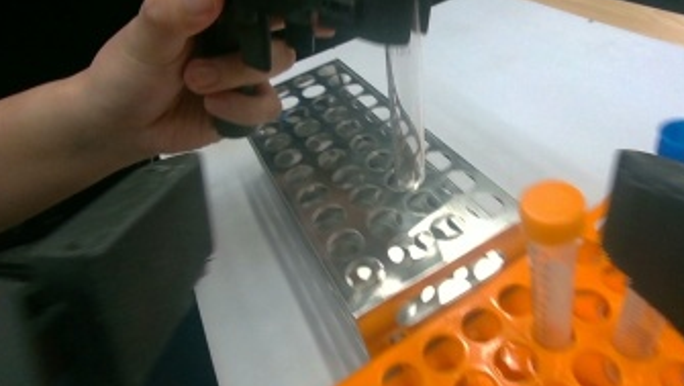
As the crow flies, pixel (603, 262) to the orange rack located at (474, 368) is 0.08 metres.
Measured from the camera, the steel rack located at (370, 197) is 0.25 metres away.
Looking through the camera, the orange-capped tube located at (552, 258) is about 0.15 metres away.
In this image, the depth of pixel (446, 333) is roughly 0.21 metres.
The orange rack located at (474, 368) lies at roughly 0.19 metres from the camera.
When pixel (348, 291) and pixel (593, 174) are compared by camera distance, the farther is pixel (593, 174).
